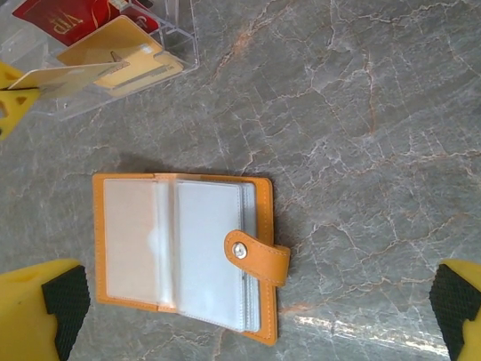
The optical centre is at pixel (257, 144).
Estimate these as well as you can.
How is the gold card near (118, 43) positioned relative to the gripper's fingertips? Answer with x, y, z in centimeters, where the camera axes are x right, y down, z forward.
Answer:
-9.5, -10.4, 14.1
